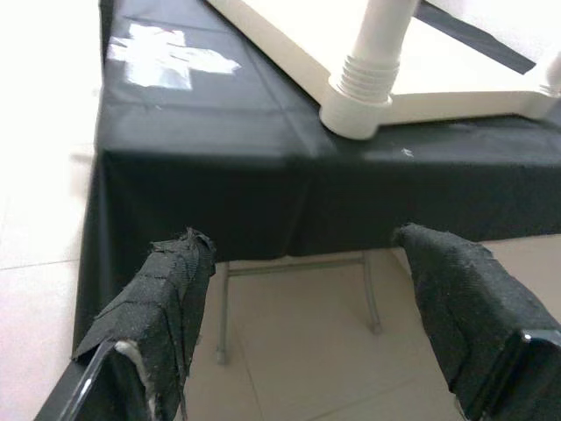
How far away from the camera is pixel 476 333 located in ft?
0.219

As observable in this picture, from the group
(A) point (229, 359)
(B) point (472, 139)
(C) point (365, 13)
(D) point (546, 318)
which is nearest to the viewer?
(D) point (546, 318)

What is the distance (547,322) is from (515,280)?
11mm

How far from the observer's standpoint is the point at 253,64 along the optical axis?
16.01 inches

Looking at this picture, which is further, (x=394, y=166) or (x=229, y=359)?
(x=229, y=359)

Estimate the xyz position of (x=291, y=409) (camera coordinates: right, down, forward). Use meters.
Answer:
(0.023, 0.450, 0.804)

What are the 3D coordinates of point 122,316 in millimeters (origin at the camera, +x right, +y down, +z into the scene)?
(-28, 19, 63)

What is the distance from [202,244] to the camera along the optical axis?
0.301 feet

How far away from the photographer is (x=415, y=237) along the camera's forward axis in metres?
0.097

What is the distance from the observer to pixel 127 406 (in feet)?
0.204

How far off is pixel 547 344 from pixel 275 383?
0.866m

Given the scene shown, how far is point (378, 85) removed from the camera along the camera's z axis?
0.295 m

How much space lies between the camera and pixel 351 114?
30.9cm

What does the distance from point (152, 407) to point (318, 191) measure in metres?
0.245

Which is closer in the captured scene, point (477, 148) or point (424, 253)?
point (424, 253)

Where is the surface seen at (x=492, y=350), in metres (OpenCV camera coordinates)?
(0.037, 0.025, 0.062)

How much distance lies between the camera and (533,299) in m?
0.065

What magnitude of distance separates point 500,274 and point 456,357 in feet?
0.062

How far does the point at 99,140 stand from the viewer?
25.4 centimetres

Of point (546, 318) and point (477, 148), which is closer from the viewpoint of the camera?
point (546, 318)

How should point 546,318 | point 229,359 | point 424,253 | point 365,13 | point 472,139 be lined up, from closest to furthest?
1. point 546,318
2. point 424,253
3. point 365,13
4. point 472,139
5. point 229,359

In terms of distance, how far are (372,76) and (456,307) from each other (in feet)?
0.835
